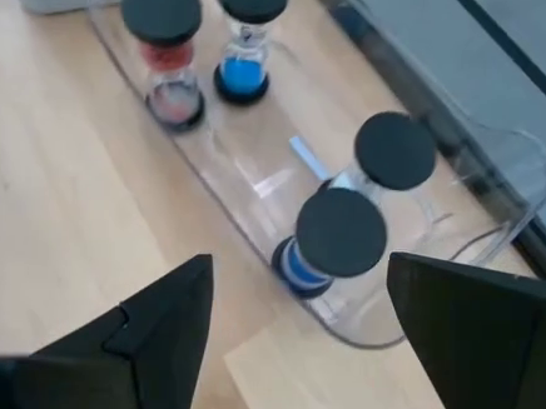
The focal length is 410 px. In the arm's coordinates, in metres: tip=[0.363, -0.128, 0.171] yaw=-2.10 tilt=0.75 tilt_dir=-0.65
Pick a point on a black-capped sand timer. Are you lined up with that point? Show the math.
Black-capped sand timer: pixel (162, 9)
Spot straight below the gripper: (254, 329)
Error right in the image ≈ -0.065 m
Error up in the image ≈ 0.167 m
Image right, in the arm's axes = (cos(yaw), sin(yaw)) = (cos(-2.10), sin(-2.10)) = (-0.505, -0.863)
Image up, in the arm's axes = (-sin(yaw), cos(yaw)) = (0.863, -0.505)
Move = error right × image right + error up × image up = -0.065 × (-0.505, -0.863) + 0.167 × (0.863, -0.505) = (0.177, -0.028) m
New position = tip + move = (0.363, -0.128) + (0.177, -0.028) = (0.540, -0.156) m
Length of the move = √(0.177² + (-0.028)²) = 0.179 m
Lined up (within 0.02 m)? 0.179 ≥ 0.02, so no
